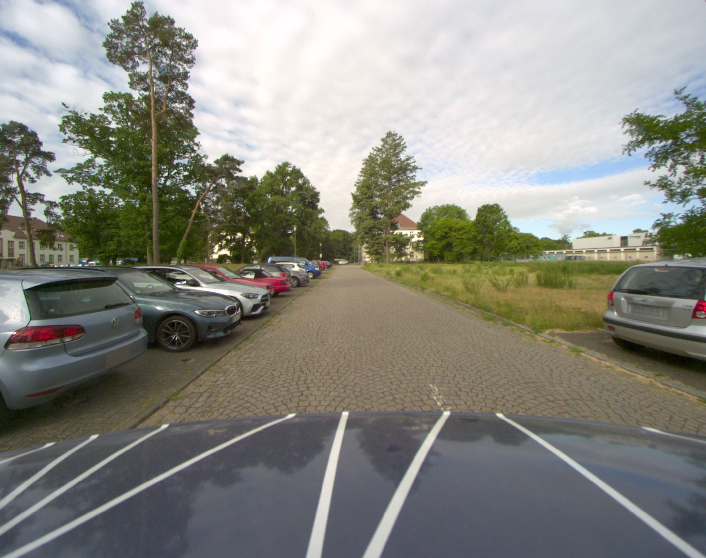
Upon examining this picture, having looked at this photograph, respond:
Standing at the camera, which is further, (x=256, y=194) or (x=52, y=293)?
(x=256, y=194)

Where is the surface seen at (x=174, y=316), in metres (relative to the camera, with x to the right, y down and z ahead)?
(-3.03, 0.62, 5.07)

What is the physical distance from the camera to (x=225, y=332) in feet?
18.5

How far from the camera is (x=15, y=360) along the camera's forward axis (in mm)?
2591

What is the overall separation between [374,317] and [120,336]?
19.0 ft

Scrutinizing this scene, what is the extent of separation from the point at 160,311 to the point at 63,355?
7.49 ft

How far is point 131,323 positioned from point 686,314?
699cm

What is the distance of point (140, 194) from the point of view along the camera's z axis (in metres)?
41.1

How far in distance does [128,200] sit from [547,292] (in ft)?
176

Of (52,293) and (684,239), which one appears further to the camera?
(684,239)

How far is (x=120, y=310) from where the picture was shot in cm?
375

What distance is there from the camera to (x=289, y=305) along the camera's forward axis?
11521 mm

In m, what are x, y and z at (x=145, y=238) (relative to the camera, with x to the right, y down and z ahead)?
(-31.45, -6.19, 44.50)

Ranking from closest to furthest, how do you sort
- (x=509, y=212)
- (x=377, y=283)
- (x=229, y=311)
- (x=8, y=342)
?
(x=8, y=342) < (x=229, y=311) < (x=377, y=283) < (x=509, y=212)

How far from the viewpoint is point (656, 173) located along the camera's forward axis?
22.8ft

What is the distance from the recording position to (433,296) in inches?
521

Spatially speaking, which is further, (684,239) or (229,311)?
(684,239)

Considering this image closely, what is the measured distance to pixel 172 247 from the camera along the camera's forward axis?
48.9 m

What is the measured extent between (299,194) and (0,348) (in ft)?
241

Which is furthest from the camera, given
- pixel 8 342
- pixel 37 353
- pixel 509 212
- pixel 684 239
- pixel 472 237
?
pixel 472 237

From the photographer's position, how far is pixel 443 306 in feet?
34.7

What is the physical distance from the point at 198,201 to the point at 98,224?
105 feet

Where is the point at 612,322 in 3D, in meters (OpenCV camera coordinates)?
(4.00, 0.66, 4.78)
